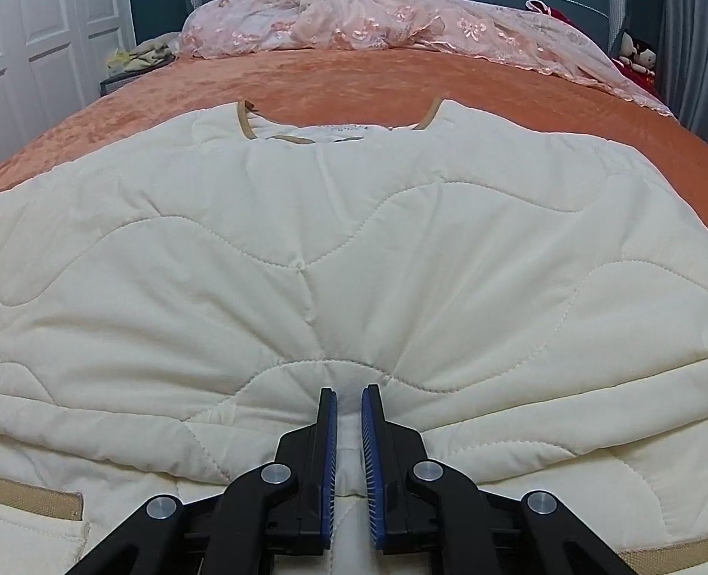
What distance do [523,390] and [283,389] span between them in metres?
0.08

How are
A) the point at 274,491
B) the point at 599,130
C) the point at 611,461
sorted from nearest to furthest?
1. the point at 274,491
2. the point at 611,461
3. the point at 599,130

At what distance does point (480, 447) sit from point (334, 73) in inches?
24.48

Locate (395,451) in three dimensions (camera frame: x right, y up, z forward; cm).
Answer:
(1.0, -4.0, 8.4)

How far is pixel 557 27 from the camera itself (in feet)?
2.89

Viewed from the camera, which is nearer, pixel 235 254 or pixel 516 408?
pixel 516 408

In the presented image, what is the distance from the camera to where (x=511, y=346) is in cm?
11.1

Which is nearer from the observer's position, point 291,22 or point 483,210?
point 483,210

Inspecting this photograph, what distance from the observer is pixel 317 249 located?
137 millimetres

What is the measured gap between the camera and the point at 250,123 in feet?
0.94

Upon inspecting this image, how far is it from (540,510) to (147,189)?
0.639 feet

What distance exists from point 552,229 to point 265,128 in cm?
24.2

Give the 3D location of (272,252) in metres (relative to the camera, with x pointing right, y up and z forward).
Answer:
(-0.030, 0.013, 0.136)

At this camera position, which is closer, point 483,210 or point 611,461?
point 611,461

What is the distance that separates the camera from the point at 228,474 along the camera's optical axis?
92 millimetres

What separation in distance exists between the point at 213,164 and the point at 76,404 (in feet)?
0.43

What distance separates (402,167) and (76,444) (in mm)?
173

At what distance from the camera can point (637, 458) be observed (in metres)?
0.09

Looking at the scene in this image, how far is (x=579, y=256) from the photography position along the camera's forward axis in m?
0.12

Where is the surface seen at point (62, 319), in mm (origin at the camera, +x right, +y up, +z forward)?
(-115, -10, 112)

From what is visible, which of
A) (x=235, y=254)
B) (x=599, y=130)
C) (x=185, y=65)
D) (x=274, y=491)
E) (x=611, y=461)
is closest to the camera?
(x=274, y=491)

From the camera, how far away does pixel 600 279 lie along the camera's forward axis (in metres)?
0.12

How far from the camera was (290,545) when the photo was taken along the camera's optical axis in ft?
0.19
